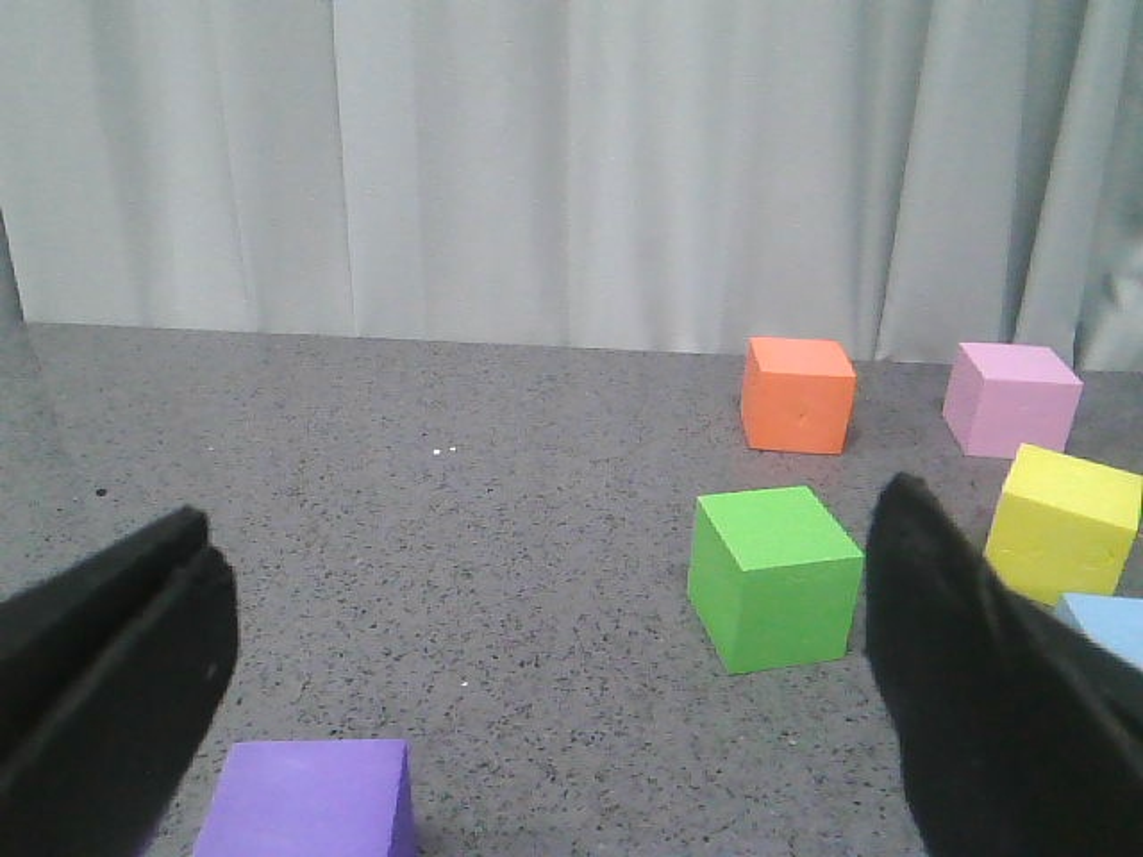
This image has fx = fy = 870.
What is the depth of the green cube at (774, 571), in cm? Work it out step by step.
True span: about 8.4 cm
Opposite edges: (766, 489), (784, 665)
Span in the image = sqrt((784 - 766)^2 + (665 - 489)^2) = 177 px
Distance = focal length * true span / span in the image = 870 * 8.4 / 177 = 41.3 cm
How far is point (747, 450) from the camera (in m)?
0.60
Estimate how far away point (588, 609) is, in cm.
45.5
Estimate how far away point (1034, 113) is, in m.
0.65
